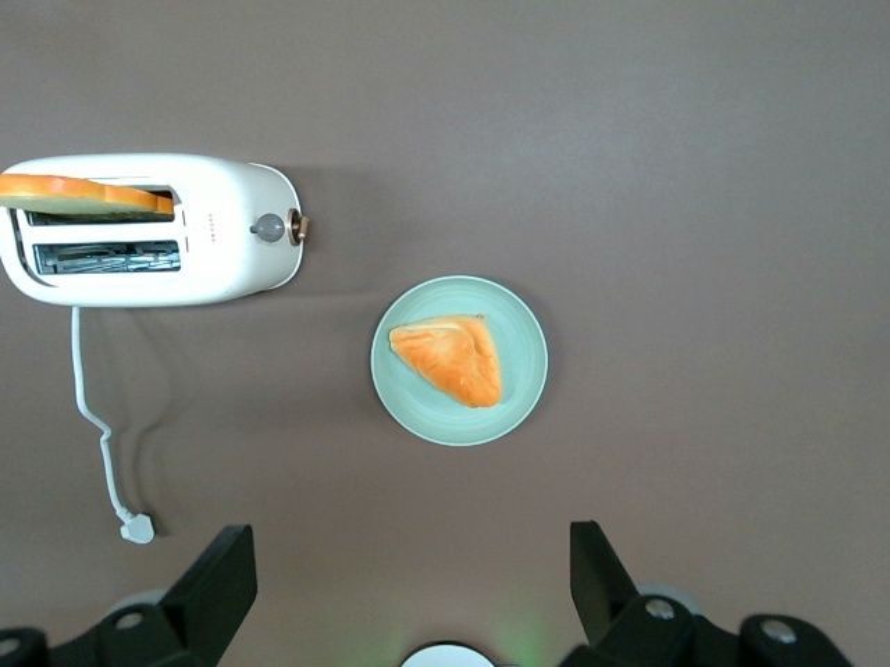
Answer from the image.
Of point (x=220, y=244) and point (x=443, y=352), point (x=220, y=244) is higher.
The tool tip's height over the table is 46.6 centimetres.
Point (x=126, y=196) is 18.5 centimetres above the table.
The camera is 60.6 centimetres above the table.
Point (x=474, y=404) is 2.9 centimetres above the table.
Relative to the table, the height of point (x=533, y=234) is 0.0 centimetres.
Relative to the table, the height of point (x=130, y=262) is 14.0 centimetres.
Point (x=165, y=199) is 14.4 centimetres above the table.
